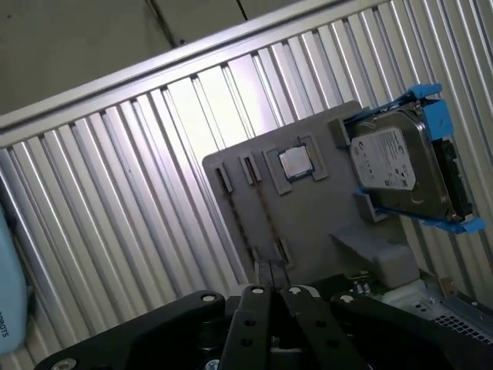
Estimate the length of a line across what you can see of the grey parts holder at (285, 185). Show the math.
Real size ≈ 16.8 cm
Edges: (228, 231), (358, 183)
Size in the image = √((358 - 228)² + (231 - 183)²) = 139 px
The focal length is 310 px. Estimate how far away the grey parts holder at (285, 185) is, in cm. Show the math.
Distance = focal length · real size / size in the image = 310 · 16.8 / 139 = 37.5 cm
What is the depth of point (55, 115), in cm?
36.1
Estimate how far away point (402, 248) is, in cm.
24.5
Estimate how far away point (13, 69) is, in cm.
107.4
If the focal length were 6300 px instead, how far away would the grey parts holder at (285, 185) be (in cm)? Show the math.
Distance = focal length · real size / size in the image = 6300 · 16.8 / 139 = 761.4 cm
